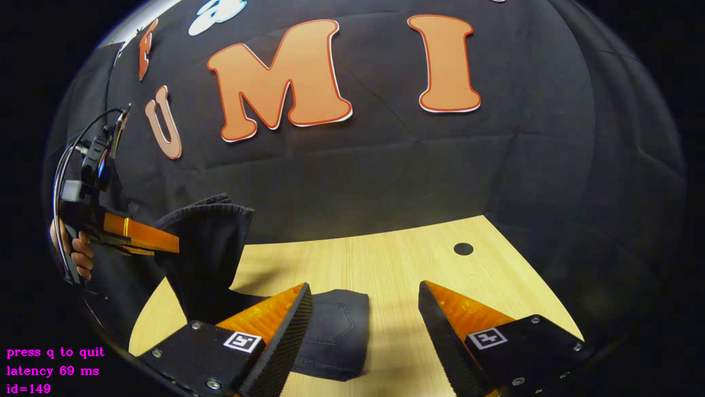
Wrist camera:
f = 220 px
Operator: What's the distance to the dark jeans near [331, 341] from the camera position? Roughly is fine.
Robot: Around 29 cm
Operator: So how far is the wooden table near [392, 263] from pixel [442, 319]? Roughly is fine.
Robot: Around 45 cm
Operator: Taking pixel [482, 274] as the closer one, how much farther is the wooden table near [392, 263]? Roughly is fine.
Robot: Around 11 cm
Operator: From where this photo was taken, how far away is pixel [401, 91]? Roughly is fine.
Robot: Around 43 cm
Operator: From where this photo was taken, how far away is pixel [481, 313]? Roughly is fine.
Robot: Around 9 cm
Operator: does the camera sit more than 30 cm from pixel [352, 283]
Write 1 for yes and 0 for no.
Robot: 1
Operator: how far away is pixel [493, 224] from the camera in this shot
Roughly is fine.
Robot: Around 63 cm
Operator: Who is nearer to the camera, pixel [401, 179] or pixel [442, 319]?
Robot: Pixel [442, 319]
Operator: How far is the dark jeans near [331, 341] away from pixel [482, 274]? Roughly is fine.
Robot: Around 37 cm
